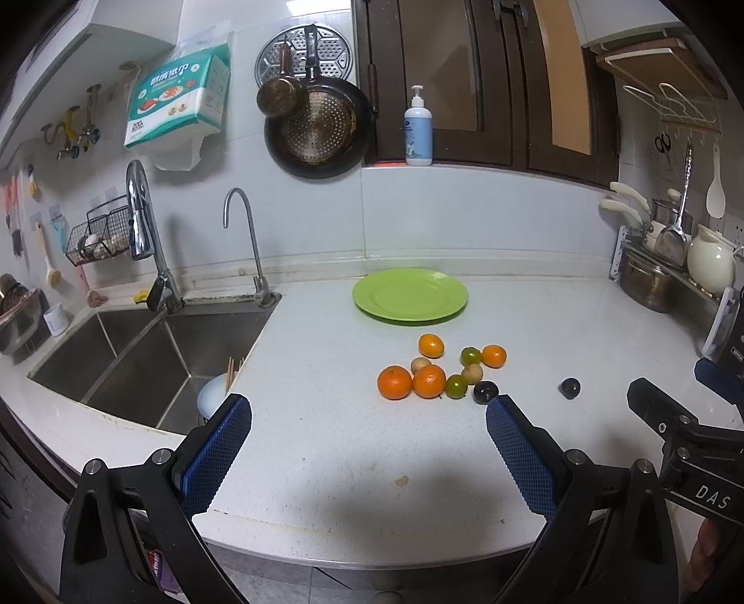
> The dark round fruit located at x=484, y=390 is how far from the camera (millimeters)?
The camera is 300 millimeters from the dark round fruit located at x=484, y=390.
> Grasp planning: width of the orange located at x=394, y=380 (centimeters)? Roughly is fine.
Around 4 centimeters, I'd say.
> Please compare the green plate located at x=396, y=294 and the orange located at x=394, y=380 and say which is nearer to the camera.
Looks like the orange.
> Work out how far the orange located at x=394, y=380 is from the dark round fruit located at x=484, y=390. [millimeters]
I get 106 millimeters.
